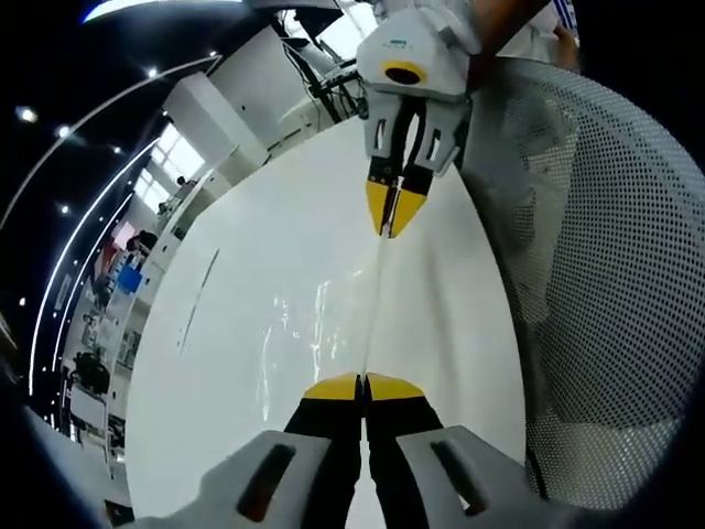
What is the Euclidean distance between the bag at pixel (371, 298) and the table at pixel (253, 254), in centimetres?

29.9

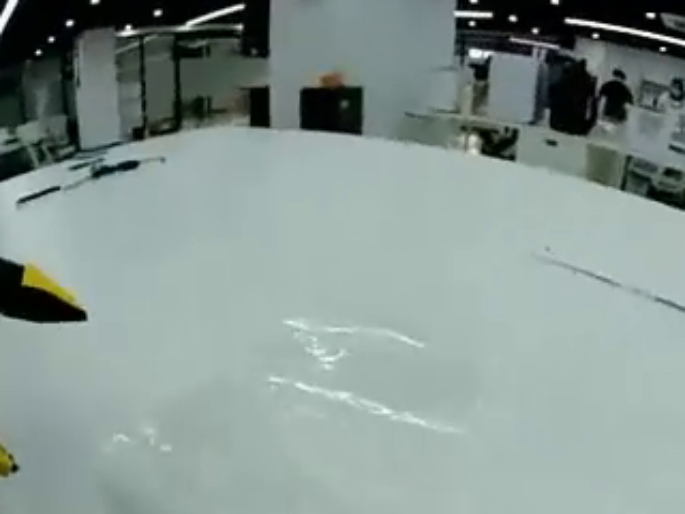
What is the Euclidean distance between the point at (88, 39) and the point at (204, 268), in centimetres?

590.7

